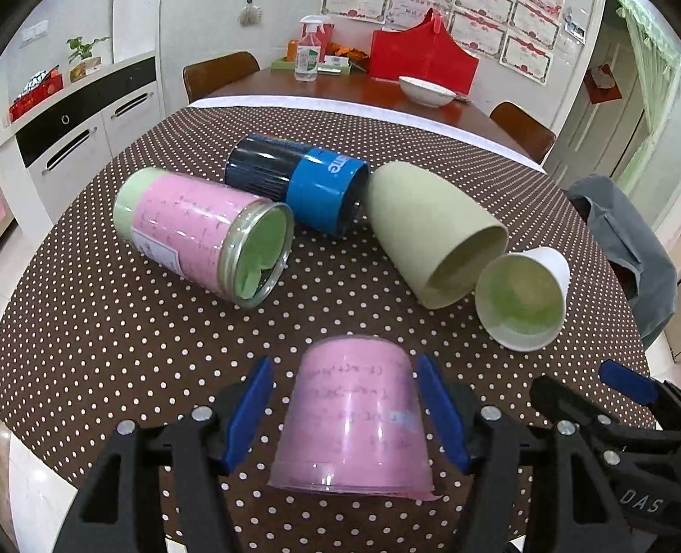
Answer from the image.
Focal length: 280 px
Judging by eye, the pink jar near 202,239 is 137 millimeters from the camera.
Between the dotted desk near 117,324 and the pink cup near 352,414, the object deeper in the scene is the dotted desk.
The depth at point 508,409 is 152 millimeters.
From the viewpoint, point 259,235 is farther than point 259,378 by approximately 66 millimeters.
The camera's distance to point 160,283 comes out to 181 millimeters.
The distance of the dotted desk near 117,324 from the pink cup near 352,414 is about 179 millimeters.
Point 363,57 has a depth from the camera of 864 millimeters.
From the camera's viewpoint, the closer of point 549,156 and point 479,254 is point 479,254.
